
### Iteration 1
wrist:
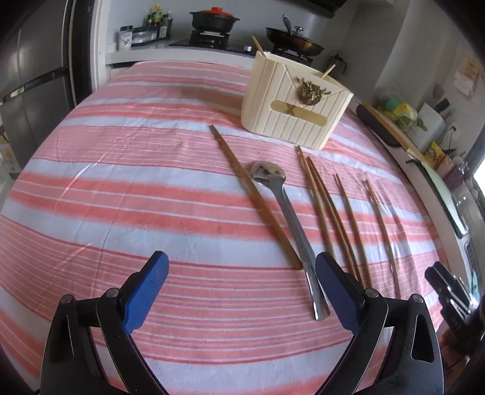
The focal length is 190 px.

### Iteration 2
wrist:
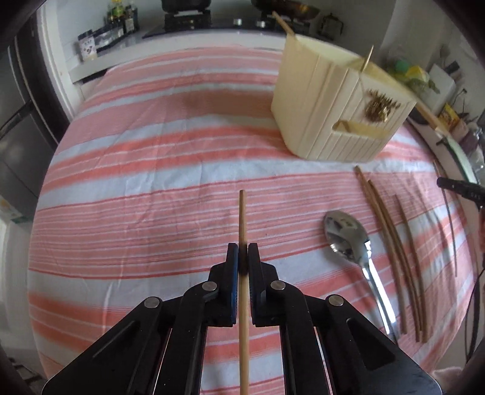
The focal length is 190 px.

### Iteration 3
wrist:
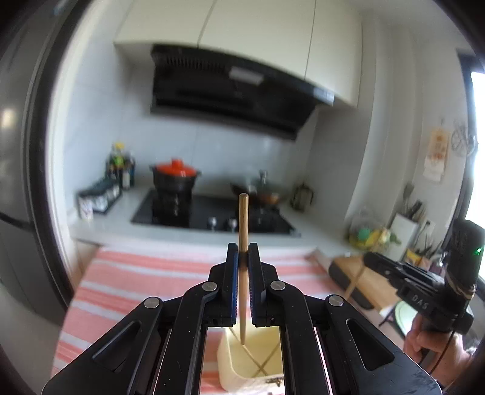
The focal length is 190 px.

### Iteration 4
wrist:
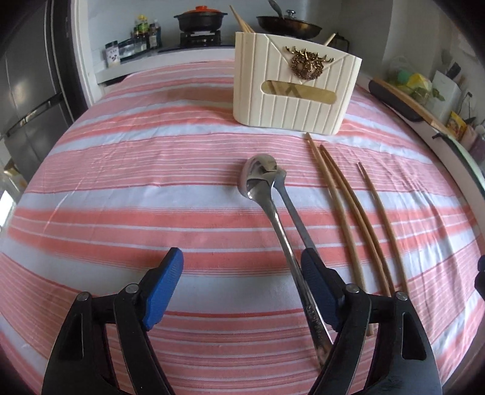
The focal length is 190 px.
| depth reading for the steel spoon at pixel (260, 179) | 0.156 m |
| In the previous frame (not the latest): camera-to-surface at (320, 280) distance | 0.628 m |
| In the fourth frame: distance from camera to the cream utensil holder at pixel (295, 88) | 0.187 m |
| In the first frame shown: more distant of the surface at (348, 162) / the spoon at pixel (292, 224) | The surface at (348, 162) |
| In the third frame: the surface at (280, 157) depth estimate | 1.208 m |
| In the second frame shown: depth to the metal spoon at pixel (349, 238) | 0.159 m |
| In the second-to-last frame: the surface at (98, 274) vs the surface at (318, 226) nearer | The surface at (98, 274) |
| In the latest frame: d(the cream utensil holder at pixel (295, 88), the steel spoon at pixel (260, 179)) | 0.129 m |
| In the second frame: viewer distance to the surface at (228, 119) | 0.234 m |
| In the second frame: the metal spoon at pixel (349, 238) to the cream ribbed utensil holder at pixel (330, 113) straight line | 0.123 m |
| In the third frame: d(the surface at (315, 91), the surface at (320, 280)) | 0.841 m |
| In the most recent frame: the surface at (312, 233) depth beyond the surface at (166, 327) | 0.047 m |
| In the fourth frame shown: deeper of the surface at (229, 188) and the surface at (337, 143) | The surface at (337, 143) |
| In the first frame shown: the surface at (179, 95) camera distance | 0.322 m |
